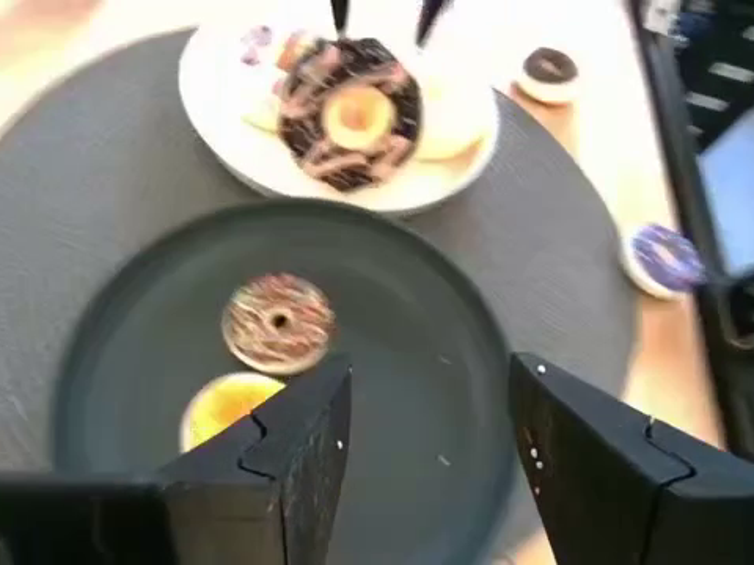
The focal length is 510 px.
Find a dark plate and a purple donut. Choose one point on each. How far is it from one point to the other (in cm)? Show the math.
Dark plate: at (420, 336), depth ≈ 25.8 cm
Purple donut: at (668, 258), depth ≈ 30.6 cm
Difference in the image plane ≈ 16.1 cm
Depth difference = 30.6 - 25.8 = 4.8 cm
Distance = √(difference in the image plane² + depth difference²) = √(16.1² + 4.8²) = 16.8 cm
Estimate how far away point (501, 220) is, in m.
0.318
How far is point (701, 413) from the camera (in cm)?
28.2
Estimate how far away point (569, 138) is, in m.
0.377
